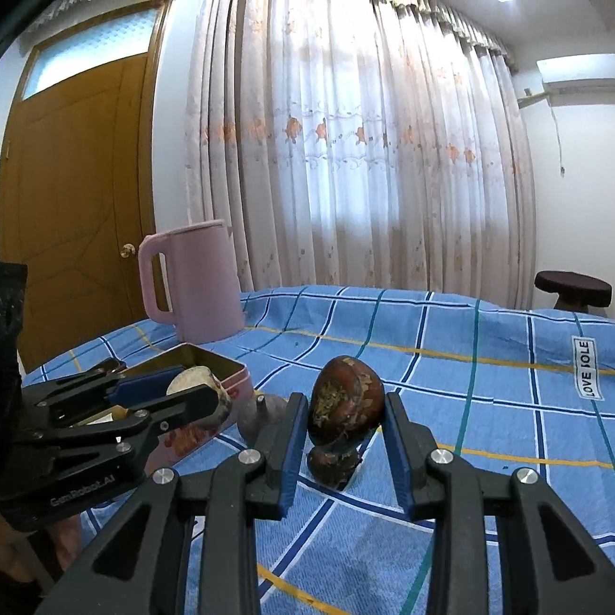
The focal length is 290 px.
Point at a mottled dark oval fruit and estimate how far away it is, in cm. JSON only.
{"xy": [347, 391], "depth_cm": 11.0}
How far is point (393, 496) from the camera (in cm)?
17.8
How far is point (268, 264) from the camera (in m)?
1.120
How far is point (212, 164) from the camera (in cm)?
88.8
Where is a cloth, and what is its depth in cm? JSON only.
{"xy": [487, 374], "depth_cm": 30.9}
